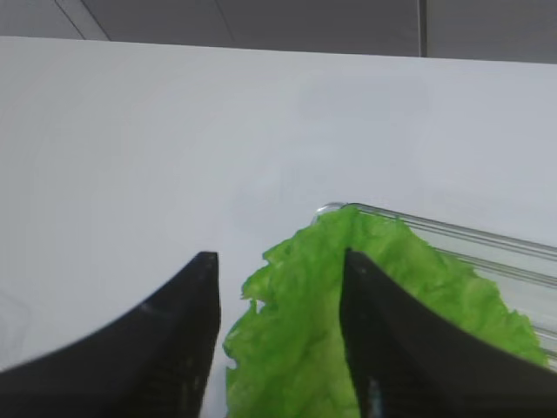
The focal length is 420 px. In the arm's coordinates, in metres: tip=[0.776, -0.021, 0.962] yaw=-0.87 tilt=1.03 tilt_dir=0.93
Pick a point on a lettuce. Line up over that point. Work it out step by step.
Lettuce: pixel (291, 374)
Going straight down, the gripper lands at: (315, 347)
Error right in the image ≈ -0.008 m
Error up in the image ≈ -0.008 m
Image right, in the arm's axes = (cos(yaw), sin(yaw)) = (cos(-0.87), sin(-0.87)) = (0.645, -0.764)
Image up, in the arm's axes = (-sin(yaw), cos(yaw)) = (0.764, 0.645)
Move = error right × image right + error up × image up = -0.008 × (0.645, -0.764) + (-0.008) × (0.764, 0.645) = (-0.011, 0.001) m
Goal = tip + move = (0.776, -0.021) + (-0.011, 0.001) = (0.765, -0.020) m
Distance to move = √((-0.011)² + 0.001²) = 0.011 m
Lined up before moving (within 0.02 m)? 0.011 < 0.02, so yes
